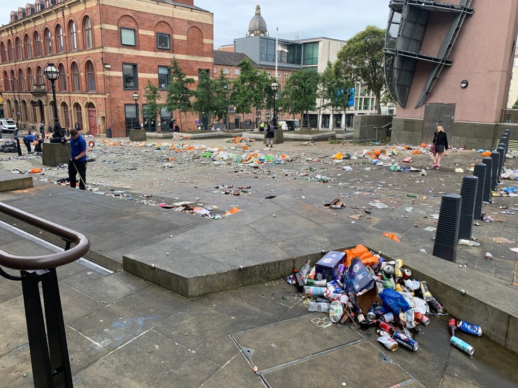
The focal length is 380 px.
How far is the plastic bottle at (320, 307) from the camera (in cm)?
418.8
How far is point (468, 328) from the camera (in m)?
3.90
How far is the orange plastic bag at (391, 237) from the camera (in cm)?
699.8
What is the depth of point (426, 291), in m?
4.41
